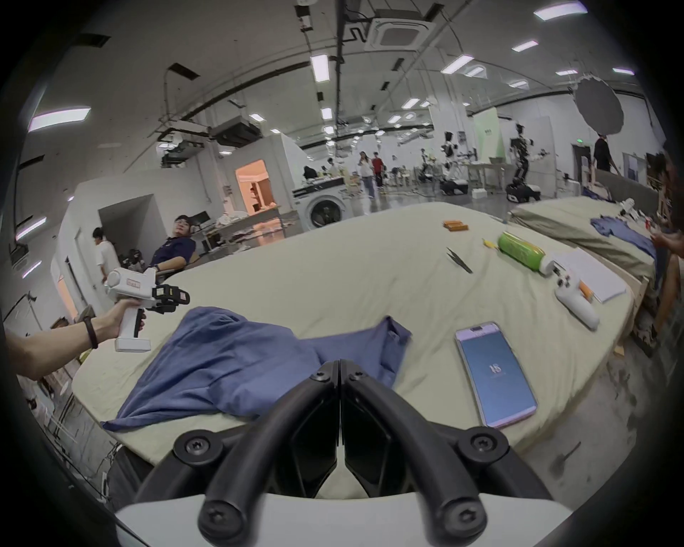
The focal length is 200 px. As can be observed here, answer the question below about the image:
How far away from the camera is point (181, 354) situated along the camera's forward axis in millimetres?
361

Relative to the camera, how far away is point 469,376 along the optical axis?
0.196 meters

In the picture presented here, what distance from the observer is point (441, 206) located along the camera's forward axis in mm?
1003

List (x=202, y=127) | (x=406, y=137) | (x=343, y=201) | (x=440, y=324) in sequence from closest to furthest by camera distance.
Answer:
(x=440, y=324) < (x=343, y=201) < (x=202, y=127) < (x=406, y=137)

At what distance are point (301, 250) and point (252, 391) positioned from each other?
0.696 meters

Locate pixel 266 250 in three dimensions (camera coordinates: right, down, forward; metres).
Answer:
(-0.408, -0.125, 1.033)

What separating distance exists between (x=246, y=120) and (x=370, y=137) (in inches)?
185.95

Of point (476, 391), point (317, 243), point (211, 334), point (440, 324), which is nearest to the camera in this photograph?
point (476, 391)

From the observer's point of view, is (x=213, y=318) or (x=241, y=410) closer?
(x=241, y=410)

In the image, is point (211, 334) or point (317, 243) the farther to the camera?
point (317, 243)

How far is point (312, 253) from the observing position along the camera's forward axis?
30.73 inches

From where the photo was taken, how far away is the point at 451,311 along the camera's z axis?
31.1cm

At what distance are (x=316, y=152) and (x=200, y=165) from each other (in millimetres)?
4636

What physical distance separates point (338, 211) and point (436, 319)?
209.0 cm

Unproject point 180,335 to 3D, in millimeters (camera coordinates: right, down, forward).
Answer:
(-454, 174, 431)

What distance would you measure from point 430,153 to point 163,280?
872.8cm

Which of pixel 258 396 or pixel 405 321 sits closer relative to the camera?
pixel 258 396

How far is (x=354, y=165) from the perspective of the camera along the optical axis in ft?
24.231

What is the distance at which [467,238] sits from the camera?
0.554 m

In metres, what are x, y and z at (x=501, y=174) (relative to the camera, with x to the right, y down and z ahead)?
(3.977, -2.481, 3.631)

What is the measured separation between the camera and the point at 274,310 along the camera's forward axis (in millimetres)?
469

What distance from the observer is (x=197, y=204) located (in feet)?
17.706

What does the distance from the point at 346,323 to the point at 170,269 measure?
1.691 metres
